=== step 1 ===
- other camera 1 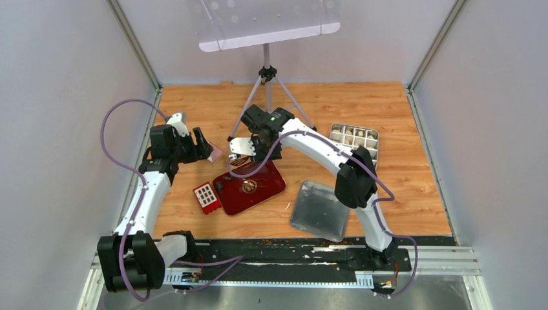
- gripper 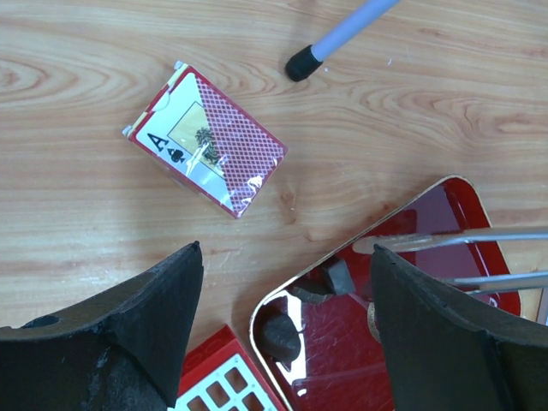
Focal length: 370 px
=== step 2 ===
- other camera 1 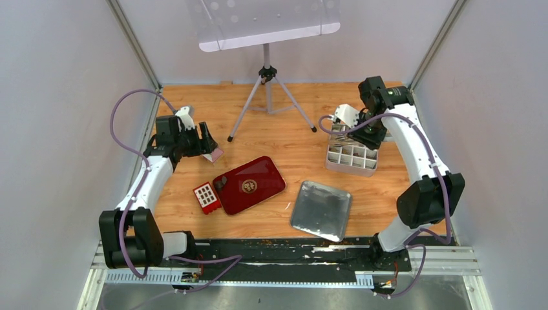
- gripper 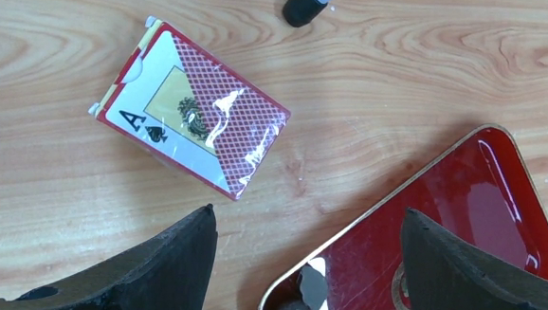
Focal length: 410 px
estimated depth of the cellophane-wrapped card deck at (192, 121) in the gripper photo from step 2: 24 centimetres
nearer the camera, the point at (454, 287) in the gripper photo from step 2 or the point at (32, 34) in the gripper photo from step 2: The point at (454, 287) in the gripper photo from step 2
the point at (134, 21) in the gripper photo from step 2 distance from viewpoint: 25 centimetres
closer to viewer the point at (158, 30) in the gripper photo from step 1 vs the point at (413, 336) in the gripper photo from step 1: The point at (413, 336) in the gripper photo from step 1
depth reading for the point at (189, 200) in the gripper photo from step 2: 26 centimetres
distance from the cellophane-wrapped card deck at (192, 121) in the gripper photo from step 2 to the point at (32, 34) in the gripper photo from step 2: 10 centimetres
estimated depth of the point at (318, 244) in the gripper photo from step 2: 28 centimetres
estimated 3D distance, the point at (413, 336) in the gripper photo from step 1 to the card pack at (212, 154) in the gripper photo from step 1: 19 centimetres
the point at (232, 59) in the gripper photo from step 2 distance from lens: 27 centimetres
